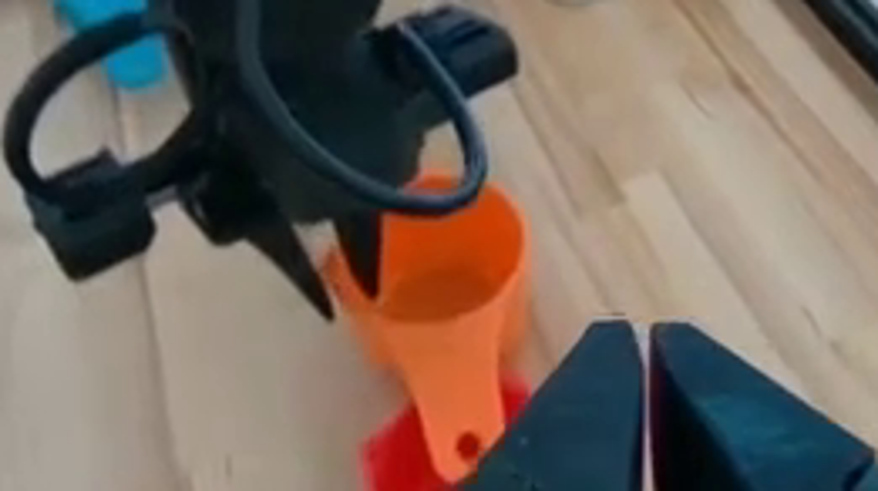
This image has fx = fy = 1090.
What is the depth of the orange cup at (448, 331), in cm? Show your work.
True size ≈ 6.3 cm
Endpoints: (386, 368), (526, 286)
Apparent size = √((526 − 386)² + (368 − 286)²) = 162 px
Distance from the camera = focal length × true size / apparent size = 1090 × 6.3 / 162 = 42.4 cm
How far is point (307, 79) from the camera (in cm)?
31.3
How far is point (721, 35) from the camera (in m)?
0.622
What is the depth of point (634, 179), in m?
0.549
